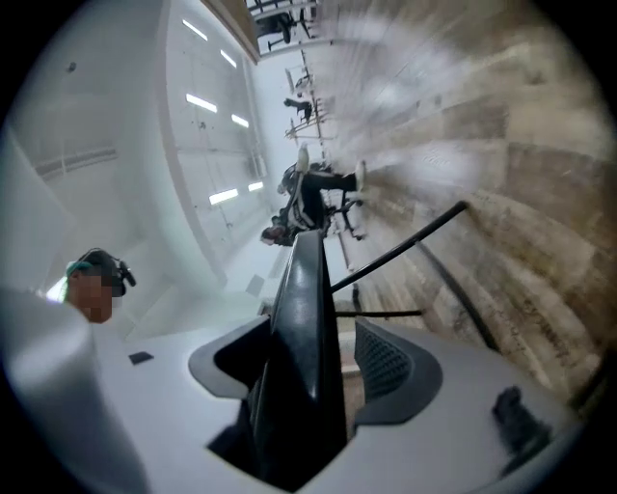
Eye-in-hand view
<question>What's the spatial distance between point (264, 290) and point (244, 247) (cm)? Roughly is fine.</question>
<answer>Approximately 249 cm</answer>
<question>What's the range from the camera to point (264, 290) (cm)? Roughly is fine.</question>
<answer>Approximately 223 cm</answer>
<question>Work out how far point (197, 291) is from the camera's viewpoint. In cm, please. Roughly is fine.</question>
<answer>Approximately 229 cm</answer>
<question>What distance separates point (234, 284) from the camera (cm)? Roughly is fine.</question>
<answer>Approximately 223 cm</answer>
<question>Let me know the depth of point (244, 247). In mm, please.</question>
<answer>Approximately 4245 mm</answer>
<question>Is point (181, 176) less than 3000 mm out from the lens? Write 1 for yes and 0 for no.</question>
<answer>1</answer>
